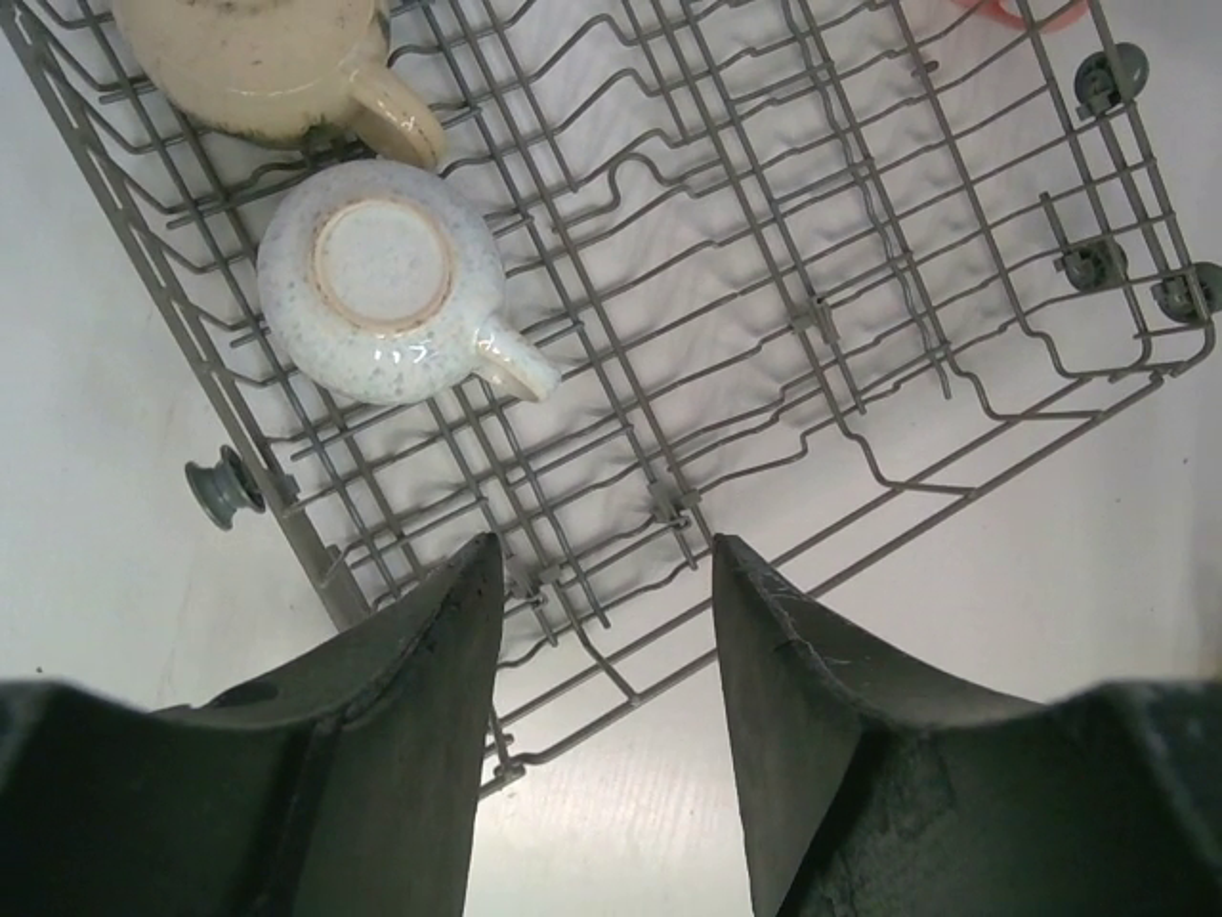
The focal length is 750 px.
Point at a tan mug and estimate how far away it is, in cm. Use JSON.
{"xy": [273, 71], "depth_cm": 26.9}
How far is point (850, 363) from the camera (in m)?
0.43
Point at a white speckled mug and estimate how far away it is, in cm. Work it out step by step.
Position in the image: (379, 266)
Edges: (326, 170), (435, 393)
Span in pixels = sqrt((435 - 326)^2 + (393 - 170)^2) = 248 px
Actual span: about 9.1 cm
Depth = focal length * actual span / span in pixels = 750 * 9.1 / 248 = 27.5 cm
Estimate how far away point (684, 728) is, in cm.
40.7
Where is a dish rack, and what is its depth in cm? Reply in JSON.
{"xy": [833, 295], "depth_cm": 42.1}
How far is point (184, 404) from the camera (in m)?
0.34
